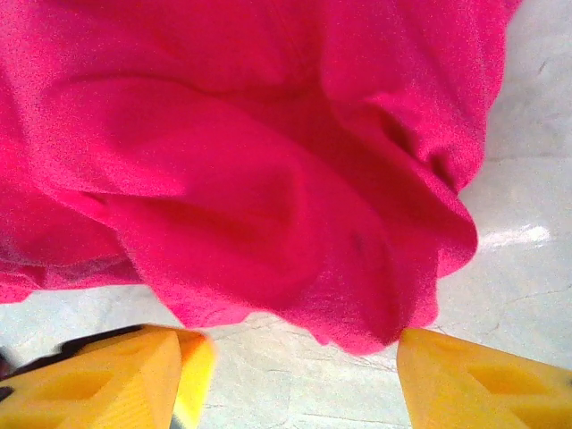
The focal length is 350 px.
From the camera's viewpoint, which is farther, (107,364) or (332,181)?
(332,181)

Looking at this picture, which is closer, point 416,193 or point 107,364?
point 107,364

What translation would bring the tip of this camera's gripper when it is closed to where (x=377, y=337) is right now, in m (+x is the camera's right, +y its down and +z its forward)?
(0.031, 0.006, 0.026)

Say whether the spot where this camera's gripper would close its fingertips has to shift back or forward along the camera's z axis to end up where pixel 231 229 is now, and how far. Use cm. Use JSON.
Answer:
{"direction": "forward", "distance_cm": 3.0}

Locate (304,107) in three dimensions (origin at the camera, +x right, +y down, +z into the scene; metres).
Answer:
(0.008, -0.039, 0.128)

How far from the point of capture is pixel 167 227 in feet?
0.405

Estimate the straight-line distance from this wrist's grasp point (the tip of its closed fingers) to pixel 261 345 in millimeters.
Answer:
135

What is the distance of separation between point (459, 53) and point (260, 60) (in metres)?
0.065

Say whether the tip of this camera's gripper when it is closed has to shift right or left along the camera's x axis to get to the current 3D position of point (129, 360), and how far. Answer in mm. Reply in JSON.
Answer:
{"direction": "left", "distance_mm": 34}

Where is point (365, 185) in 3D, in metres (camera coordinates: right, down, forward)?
(0.030, -0.011, 0.126)

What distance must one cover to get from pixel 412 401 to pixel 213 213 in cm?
8.2

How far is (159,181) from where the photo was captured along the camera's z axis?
0.118m

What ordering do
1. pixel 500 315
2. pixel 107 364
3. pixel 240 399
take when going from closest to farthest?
1. pixel 107 364
2. pixel 500 315
3. pixel 240 399

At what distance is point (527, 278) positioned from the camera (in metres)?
0.135

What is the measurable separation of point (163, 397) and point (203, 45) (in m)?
0.111

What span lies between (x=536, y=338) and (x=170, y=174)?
0.521 ft

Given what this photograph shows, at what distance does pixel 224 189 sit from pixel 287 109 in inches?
1.49

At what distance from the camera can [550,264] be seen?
129 mm

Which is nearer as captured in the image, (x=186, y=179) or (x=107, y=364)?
(x=107, y=364)

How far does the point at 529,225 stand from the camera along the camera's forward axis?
0.416 ft

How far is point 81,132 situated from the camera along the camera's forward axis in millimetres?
115

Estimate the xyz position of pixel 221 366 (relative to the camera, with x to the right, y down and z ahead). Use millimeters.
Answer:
(-43, 107, 248)

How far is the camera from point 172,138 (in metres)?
0.118

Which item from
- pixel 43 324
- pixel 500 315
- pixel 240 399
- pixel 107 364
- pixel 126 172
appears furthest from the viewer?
pixel 43 324

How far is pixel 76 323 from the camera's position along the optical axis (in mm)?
313

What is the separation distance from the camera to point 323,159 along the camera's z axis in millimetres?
128

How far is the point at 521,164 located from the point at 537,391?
3.33 inches
